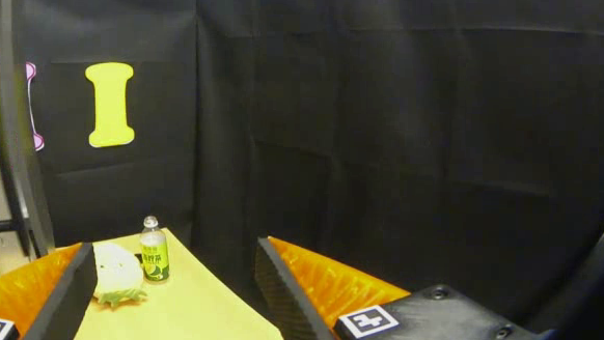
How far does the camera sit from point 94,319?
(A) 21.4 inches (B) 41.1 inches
(A) 21.4 inches
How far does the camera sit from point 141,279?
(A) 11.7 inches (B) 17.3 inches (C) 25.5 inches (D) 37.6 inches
(C) 25.5 inches
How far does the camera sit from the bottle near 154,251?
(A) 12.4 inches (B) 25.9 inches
(B) 25.9 inches
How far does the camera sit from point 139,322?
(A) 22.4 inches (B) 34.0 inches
(A) 22.4 inches
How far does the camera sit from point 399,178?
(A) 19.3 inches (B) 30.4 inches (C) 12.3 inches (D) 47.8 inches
(B) 30.4 inches
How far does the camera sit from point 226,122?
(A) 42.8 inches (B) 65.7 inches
(A) 42.8 inches
